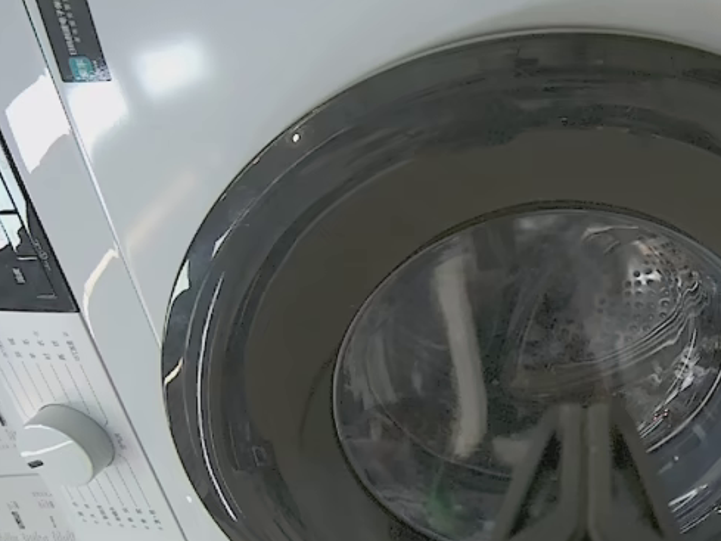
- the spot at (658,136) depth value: 39.8 cm
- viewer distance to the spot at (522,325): 53.1 cm
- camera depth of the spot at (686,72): 38.1 cm
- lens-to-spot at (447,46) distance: 40.3 cm
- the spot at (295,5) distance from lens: 43.3 cm
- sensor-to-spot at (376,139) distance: 42.0 cm
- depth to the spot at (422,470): 57.5 cm
